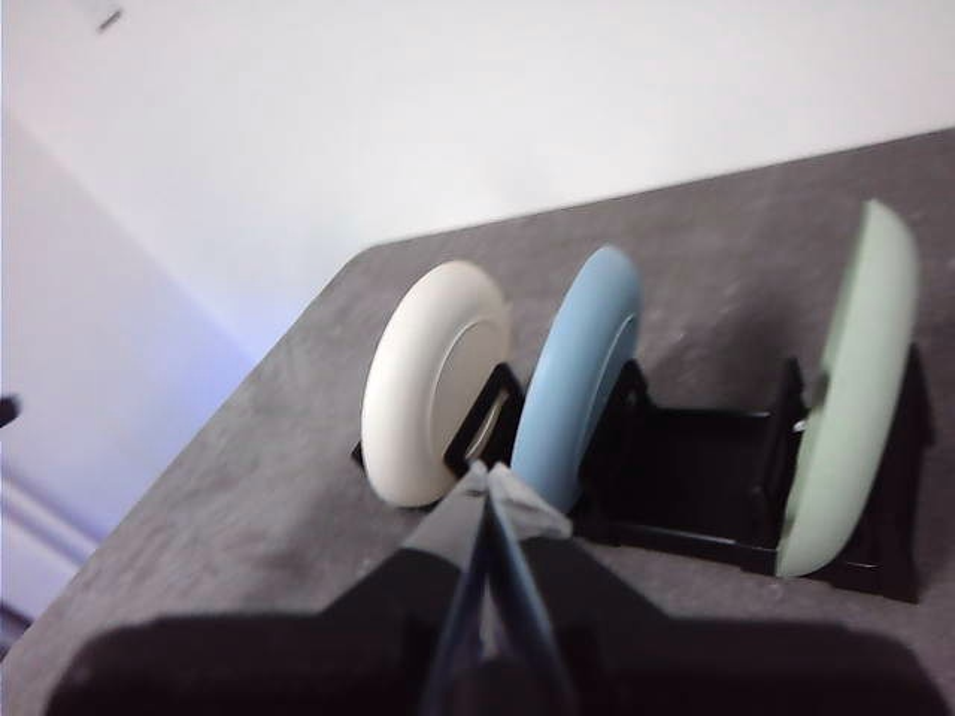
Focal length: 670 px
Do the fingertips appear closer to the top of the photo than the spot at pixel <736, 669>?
yes
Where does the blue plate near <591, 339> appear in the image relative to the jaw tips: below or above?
above
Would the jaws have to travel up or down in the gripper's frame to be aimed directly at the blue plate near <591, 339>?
down
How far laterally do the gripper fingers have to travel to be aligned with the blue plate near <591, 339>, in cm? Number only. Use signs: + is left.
-5.8
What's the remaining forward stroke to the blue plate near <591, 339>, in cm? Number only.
23.7
